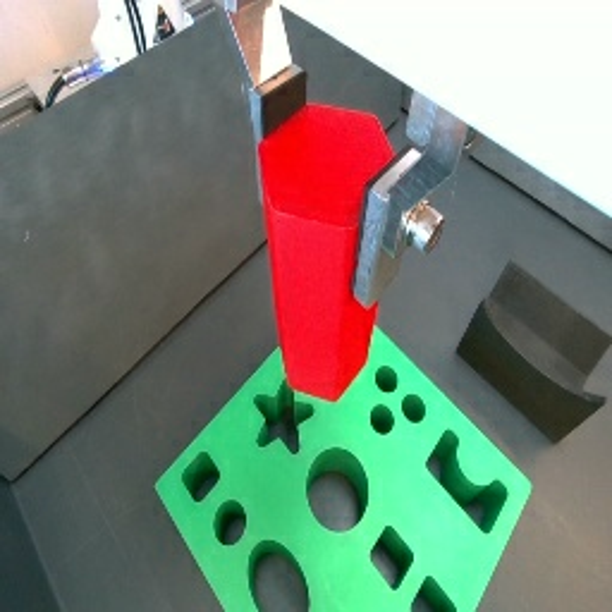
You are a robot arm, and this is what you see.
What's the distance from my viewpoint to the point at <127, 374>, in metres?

0.418

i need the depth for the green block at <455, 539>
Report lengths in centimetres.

29.4

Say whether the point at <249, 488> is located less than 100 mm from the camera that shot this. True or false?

false

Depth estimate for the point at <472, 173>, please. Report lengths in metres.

0.562

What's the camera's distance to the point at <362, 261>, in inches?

4.8

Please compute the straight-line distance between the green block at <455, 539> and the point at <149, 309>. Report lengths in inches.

13.5

